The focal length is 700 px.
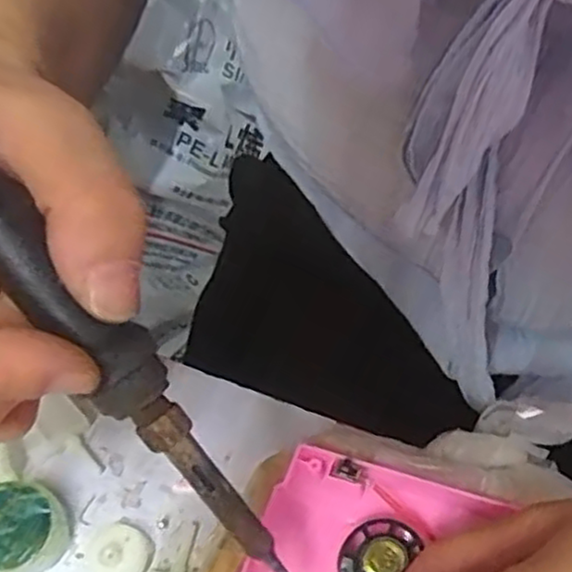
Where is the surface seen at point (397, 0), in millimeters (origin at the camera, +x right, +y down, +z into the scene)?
(32, -77, 204)

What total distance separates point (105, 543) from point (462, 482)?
0.132 meters

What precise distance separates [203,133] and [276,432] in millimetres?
578

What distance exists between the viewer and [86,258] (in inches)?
6.77

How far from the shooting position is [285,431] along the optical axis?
0.284 m

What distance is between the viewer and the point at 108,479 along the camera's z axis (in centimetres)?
27.8

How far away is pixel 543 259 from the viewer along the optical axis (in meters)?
0.248

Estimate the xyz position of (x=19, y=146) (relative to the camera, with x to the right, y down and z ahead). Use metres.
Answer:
(-0.059, -0.030, 0.182)

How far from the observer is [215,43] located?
79.6 cm

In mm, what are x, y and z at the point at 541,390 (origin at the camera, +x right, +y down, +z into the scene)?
(123, 50, 320)

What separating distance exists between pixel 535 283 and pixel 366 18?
113 millimetres

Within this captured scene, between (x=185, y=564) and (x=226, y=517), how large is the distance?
7.8 cm

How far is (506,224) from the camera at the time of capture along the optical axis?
0.236 m

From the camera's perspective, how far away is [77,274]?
6.80 inches

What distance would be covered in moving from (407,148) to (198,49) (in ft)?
1.966

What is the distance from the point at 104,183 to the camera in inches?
6.89

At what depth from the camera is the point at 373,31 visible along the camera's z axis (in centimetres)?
20.5

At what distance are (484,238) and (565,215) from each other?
1.13 inches
